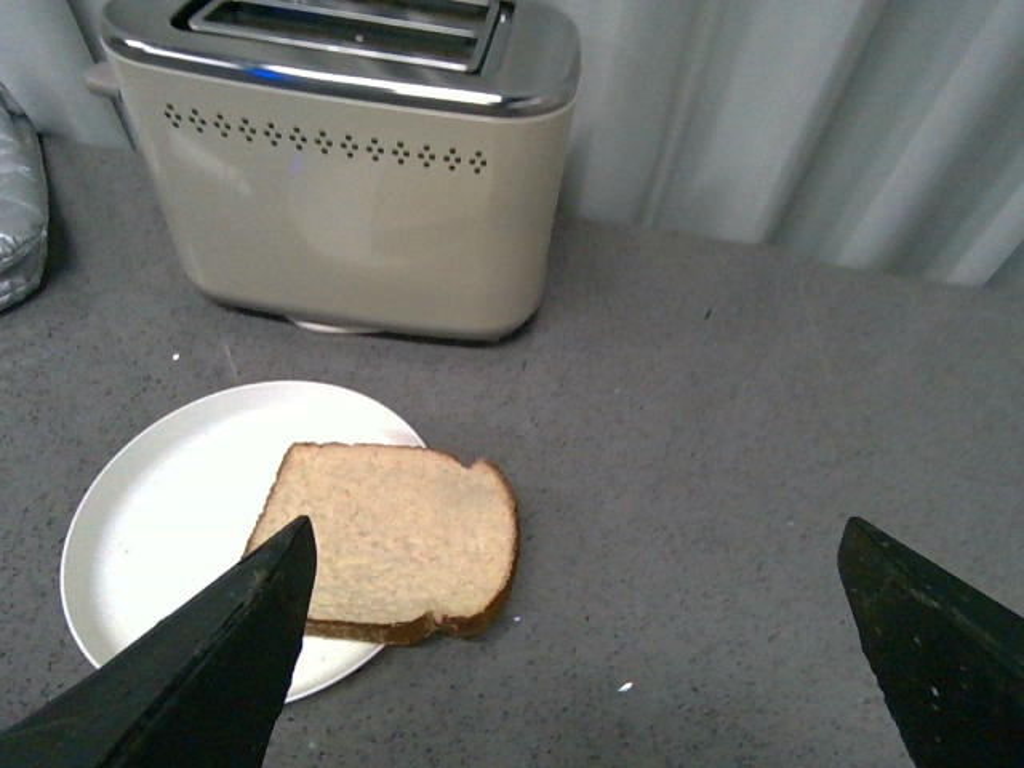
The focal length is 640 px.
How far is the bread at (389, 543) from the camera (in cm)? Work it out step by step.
Actual size ≈ 13.4 cm
Edges: (255, 528), (516, 558)
Size in pixels = √((516 − 255)² + (558 − 528)²) = 263 px
Depth = focal length × actual size / size in pixels = 640 × 13.4 / 263 = 32.6 cm
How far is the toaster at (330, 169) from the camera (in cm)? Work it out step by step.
Actual size ≈ 23.6 cm
Edges: (149, 169), (562, 169)
Size in pixels = 562 − 149 = 413 px
Depth = focal length × actual size / size in pixels = 640 × 23.6 / 413 = 36.6 cm
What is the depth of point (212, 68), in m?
0.306
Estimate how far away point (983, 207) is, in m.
0.541
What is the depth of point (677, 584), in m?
0.347
